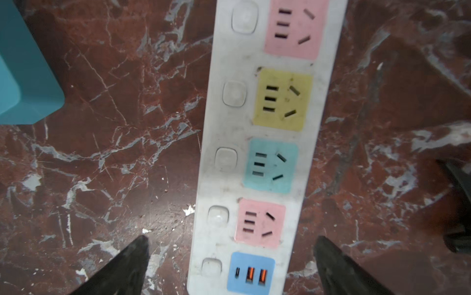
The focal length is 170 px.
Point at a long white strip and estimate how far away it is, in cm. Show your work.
Pixel: (229, 132)
Opposite edges: (202, 140), (313, 152)
Size in pixels = sqrt((313 - 202)^2 + (152 - 140)^2) = 112 px
Actual size: about 7.7 cm
Depth = focal length * actual size / size in pixels = 170 * 7.7 / 112 = 11.7 cm
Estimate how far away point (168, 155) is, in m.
0.151
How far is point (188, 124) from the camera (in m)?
0.146
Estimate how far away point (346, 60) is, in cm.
13.1
